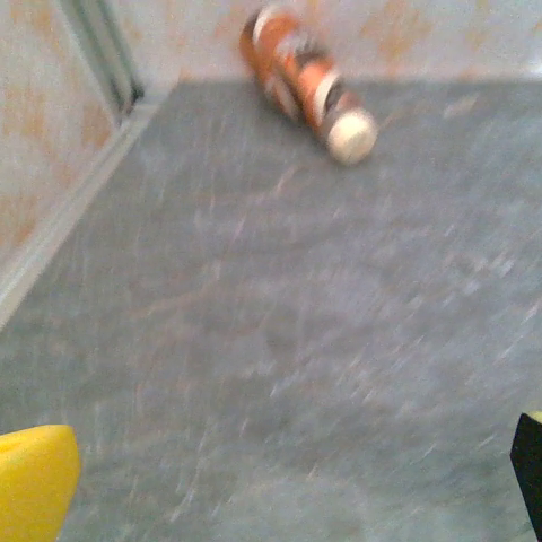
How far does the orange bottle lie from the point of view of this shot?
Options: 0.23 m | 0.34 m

0.34 m

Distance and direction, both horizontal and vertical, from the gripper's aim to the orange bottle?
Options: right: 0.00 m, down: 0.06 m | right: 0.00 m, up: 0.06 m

right: 0.00 m, up: 0.06 m

